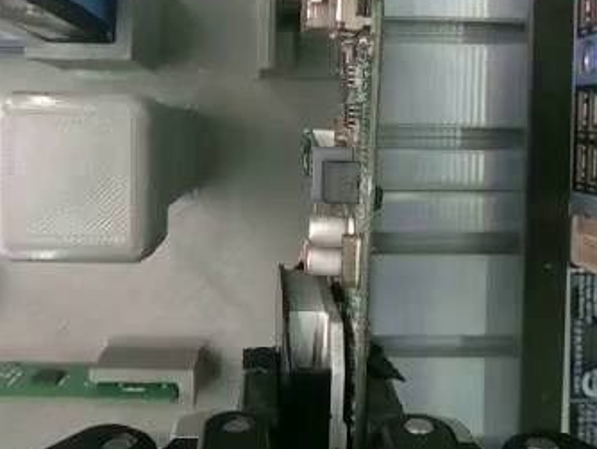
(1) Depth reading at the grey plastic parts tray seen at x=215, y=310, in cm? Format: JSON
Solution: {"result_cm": 26.5}
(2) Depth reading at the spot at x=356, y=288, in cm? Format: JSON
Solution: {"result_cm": 13.8}
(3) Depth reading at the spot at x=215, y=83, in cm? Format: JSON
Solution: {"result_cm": 25.3}
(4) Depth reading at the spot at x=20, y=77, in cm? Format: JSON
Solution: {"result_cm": 24.8}
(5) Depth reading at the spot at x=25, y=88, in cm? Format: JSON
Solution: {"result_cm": 24.9}
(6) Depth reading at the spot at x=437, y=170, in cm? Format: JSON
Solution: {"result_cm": 26.7}
